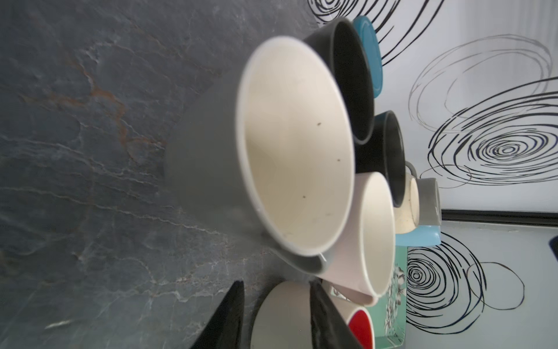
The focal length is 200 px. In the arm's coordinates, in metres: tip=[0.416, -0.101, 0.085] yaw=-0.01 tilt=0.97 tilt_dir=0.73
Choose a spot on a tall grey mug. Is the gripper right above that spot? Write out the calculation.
Tall grey mug: at (429, 194)
Spot straight below the gripper: (199, 260)
Offset right in the picture ≈ 0.328 m
Offset up in the picture ≈ 0.050 m
Picture right, in the arm's axes = (cos(yaw), sin(yaw)) = (cos(-0.01), sin(-0.01)) = (1.000, -0.010)
Picture up, in the arm's axes = (-sin(yaw), cos(yaw)) = (0.010, 1.000)
Move = offset right × picture right + offset up × picture up = 0.328 × (1.000, -0.010) + 0.050 × (0.010, 1.000) = (0.329, 0.047) m
Goal = tip + move = (0.416, -0.101) + (0.329, 0.047) = (0.745, -0.054) m
Distance to move = √(0.329² + 0.047²) = 0.332 m
Lined up (within 0.02 m)? 0.332 ≥ 0.02, so no
